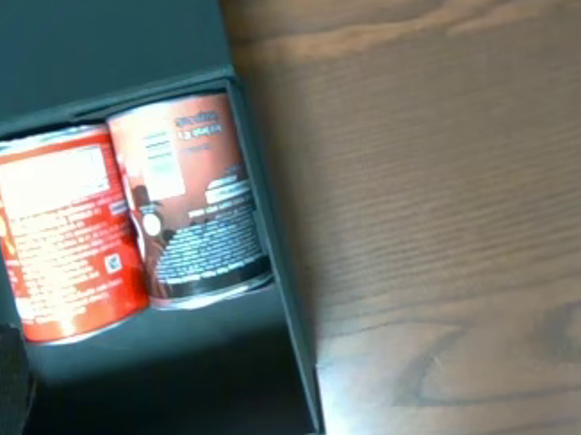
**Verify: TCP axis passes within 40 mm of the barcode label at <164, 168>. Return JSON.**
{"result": false}

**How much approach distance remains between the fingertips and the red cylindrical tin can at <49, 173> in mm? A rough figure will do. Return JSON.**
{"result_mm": 177}

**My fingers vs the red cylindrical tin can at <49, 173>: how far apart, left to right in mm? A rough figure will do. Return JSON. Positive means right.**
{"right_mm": -122}

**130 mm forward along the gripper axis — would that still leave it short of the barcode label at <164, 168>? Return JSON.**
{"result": true}

